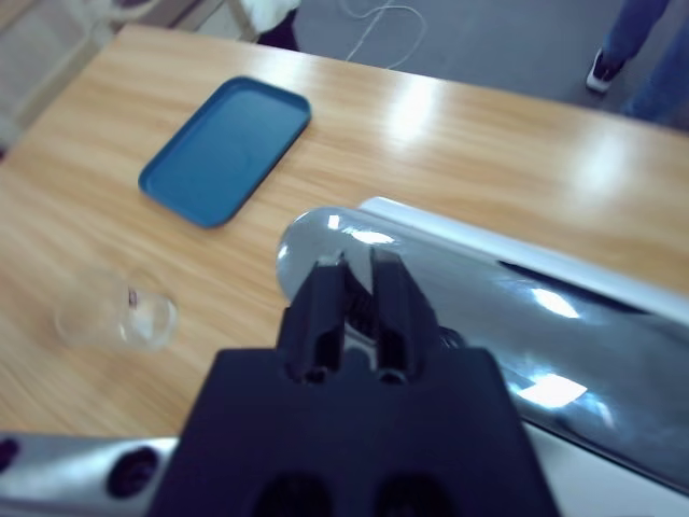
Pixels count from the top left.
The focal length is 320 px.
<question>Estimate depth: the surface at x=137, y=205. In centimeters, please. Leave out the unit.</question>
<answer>44</answer>
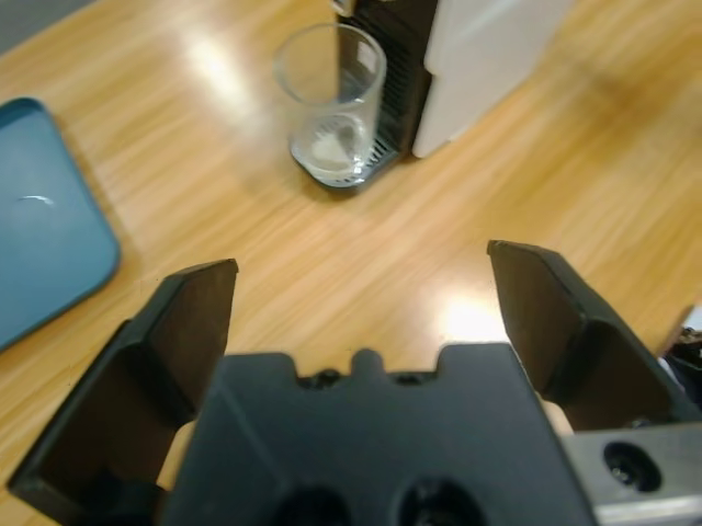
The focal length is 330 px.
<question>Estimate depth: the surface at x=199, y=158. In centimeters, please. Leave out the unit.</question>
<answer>31</answer>
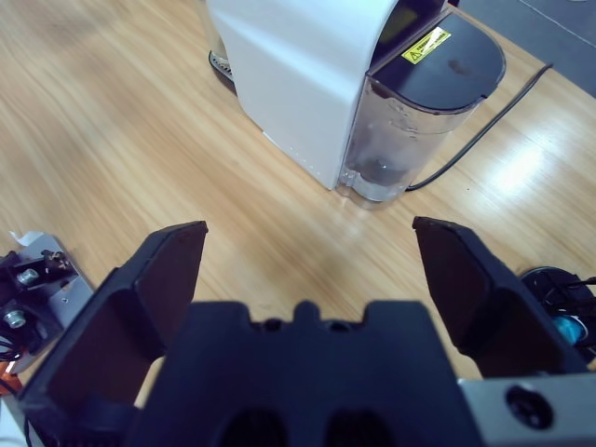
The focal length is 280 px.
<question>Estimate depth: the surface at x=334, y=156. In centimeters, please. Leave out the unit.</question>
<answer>28</answer>
